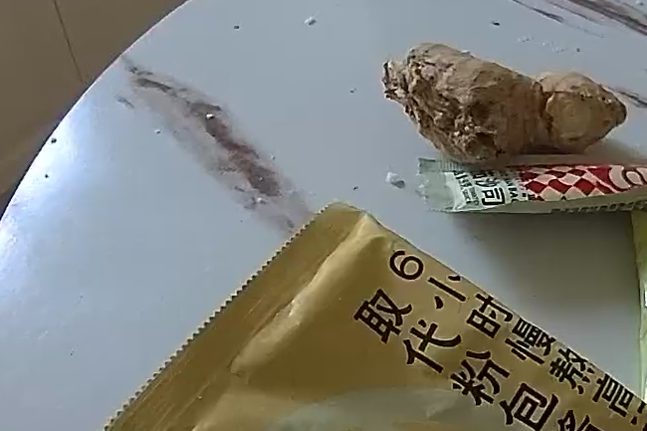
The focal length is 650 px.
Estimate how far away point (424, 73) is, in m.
0.187
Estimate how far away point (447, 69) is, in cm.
18.5
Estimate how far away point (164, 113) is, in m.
0.219
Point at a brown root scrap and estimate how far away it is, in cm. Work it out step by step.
Location: (472, 108)
Edges: (490, 160), (509, 69)
Size in pixels = √((509 - 490)² + (160 - 69)²) = 93 px
True size ≈ 2.8 cm
Distance = focal length × true size / size in pixels = 650 × 2.8 / 93 = 19.6 cm
